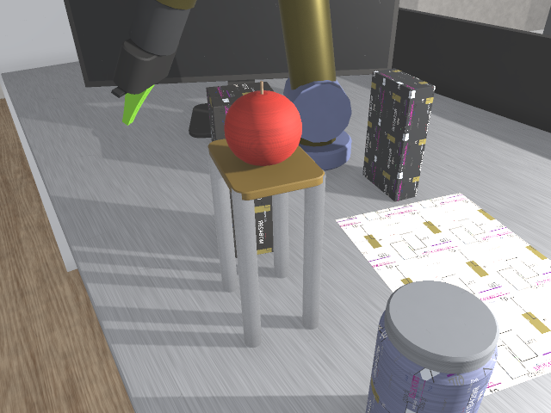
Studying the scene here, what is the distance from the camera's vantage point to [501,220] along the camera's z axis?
62.9cm

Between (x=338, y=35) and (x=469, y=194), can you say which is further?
(x=338, y=35)

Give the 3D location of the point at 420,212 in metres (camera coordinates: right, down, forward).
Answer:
(0.209, 0.008, 0.651)

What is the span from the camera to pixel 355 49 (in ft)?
2.92

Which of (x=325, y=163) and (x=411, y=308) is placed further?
(x=325, y=163)

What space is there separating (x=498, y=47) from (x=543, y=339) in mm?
662

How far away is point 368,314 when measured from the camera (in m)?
0.49

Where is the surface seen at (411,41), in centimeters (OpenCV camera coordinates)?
(32.6, -39.6, 108.6)

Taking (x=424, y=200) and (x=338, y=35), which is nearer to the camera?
(x=424, y=200)

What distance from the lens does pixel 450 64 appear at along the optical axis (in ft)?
3.32

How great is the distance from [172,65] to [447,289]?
0.73 meters

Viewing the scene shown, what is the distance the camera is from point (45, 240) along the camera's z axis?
1.85 m

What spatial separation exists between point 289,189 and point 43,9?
1242 mm

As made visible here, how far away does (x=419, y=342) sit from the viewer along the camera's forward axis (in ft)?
0.91

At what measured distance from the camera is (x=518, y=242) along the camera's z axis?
1.927 feet

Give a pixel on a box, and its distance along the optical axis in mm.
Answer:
(397, 132), 629 mm

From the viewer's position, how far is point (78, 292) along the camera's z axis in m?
1.59

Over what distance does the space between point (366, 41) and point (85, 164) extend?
577mm
